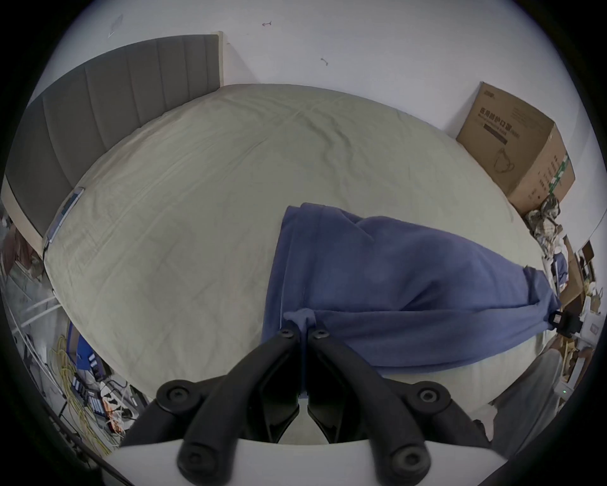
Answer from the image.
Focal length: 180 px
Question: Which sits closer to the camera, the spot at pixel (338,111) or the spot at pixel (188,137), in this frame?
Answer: spot at pixel (188,137)

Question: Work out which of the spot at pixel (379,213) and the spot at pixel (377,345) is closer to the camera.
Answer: spot at pixel (377,345)

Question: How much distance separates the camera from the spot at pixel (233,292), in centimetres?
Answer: 13.0

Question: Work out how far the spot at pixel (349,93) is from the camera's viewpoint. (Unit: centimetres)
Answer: 75.1

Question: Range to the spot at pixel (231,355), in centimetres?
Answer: 10.4

